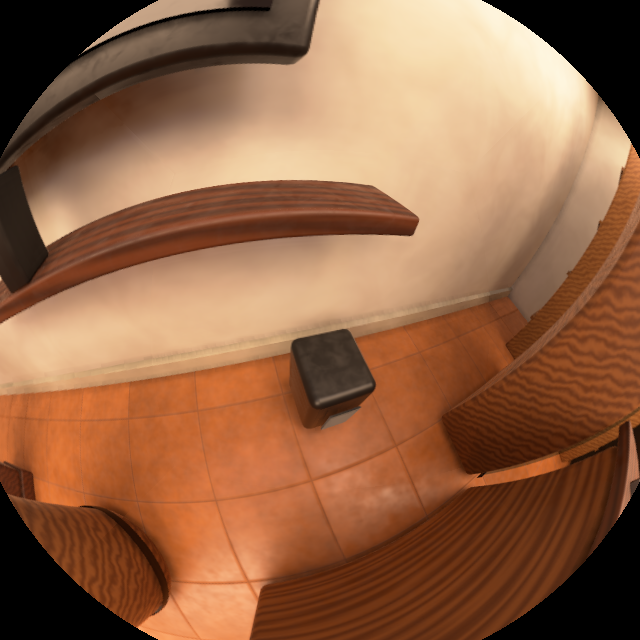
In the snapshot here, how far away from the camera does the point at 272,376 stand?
1008 mm

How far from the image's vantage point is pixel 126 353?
71.9cm

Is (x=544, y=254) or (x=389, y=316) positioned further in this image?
(x=544, y=254)

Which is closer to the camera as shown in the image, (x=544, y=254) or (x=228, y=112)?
(x=228, y=112)

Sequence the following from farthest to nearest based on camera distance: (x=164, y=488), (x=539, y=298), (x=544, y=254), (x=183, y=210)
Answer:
(x=539, y=298) → (x=544, y=254) → (x=164, y=488) → (x=183, y=210)

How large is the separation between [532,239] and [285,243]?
7.159 ft

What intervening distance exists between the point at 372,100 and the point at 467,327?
162.7 cm

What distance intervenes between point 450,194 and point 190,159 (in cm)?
90.6

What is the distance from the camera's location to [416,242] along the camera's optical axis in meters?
0.83

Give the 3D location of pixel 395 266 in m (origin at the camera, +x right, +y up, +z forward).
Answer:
(0.341, 0.242, 0.915)

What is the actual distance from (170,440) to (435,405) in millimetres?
1344

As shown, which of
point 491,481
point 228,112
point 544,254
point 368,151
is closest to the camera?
point 228,112

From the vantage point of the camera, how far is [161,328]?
0.71 m

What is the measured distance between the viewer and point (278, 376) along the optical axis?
1.01 meters

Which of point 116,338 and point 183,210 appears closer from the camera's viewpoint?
point 183,210

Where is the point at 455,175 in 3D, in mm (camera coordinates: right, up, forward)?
(528, 563, 592)

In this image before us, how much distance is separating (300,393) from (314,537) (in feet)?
2.11

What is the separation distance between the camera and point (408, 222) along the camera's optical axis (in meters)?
0.37

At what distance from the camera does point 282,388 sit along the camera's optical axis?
976 millimetres

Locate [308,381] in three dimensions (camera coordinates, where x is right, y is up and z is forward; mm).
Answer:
(-34, -183, 626)

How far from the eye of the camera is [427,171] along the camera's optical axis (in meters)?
0.56

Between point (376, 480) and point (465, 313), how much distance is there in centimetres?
147.3

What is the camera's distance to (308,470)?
2.461ft
